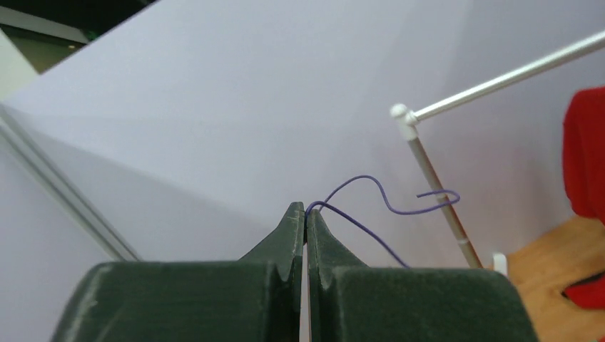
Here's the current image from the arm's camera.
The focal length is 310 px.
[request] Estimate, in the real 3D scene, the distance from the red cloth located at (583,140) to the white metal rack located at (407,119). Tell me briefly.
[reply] About 0.364 m, straight-line.
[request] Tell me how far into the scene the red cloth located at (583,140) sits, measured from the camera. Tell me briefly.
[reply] About 0.576 m from the camera.
